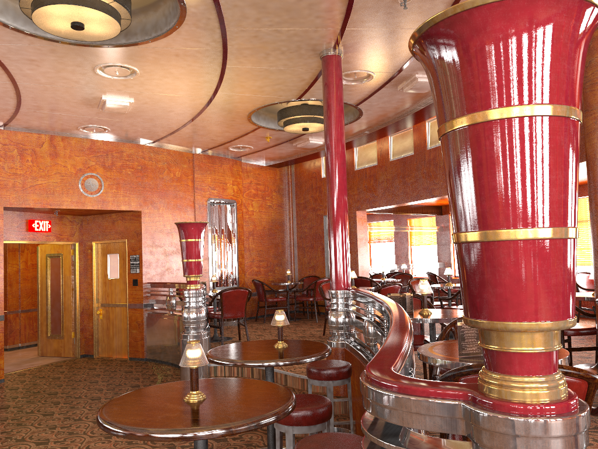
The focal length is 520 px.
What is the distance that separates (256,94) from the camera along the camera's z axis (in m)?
6.38

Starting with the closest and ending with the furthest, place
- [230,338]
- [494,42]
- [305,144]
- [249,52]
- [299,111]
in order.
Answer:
1. [494,42]
2. [249,52]
3. [299,111]
4. [230,338]
5. [305,144]

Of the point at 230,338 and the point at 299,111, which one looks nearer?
the point at 299,111

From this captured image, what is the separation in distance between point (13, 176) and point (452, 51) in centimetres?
781

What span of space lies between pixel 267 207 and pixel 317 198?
1.07m

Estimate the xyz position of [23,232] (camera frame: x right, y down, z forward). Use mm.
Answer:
(-4309, 11, 8087)

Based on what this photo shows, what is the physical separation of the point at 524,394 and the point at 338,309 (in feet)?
13.0

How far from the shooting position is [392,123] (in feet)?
25.7

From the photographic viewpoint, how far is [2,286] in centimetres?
727

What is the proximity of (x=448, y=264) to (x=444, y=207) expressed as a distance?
129 cm

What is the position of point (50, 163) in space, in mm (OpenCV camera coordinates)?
(-3719, -1012, 7750)

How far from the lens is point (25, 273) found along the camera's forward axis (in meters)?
10.3

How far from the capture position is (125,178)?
8.41m

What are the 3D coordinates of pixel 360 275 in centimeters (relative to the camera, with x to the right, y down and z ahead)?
(118, 84, 996)

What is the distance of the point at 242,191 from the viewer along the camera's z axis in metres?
10.4

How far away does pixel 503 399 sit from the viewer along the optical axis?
3.30ft

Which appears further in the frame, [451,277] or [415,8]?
[451,277]

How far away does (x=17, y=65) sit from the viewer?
5208 mm

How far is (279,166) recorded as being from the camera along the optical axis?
11.1 m

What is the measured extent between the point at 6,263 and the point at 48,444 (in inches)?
257

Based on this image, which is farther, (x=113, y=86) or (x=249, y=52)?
(x=113, y=86)

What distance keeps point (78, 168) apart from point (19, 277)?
3.59 m

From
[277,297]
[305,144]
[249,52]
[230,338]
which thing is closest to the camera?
[249,52]
